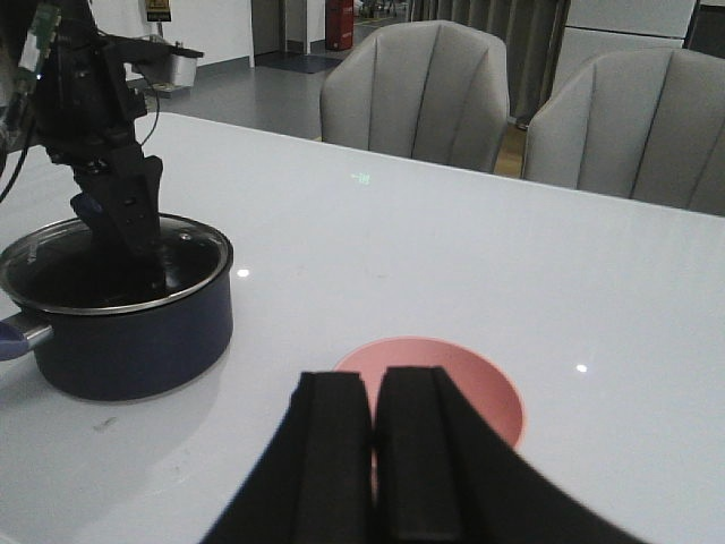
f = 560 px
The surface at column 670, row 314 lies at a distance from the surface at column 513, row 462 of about 0.586 m.
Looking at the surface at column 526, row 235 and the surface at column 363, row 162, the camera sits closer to the surface at column 526, row 235.
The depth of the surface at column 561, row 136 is 1.178 m.
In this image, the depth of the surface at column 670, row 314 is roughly 0.582 m.
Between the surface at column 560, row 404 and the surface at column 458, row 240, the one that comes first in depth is the surface at column 560, row 404.
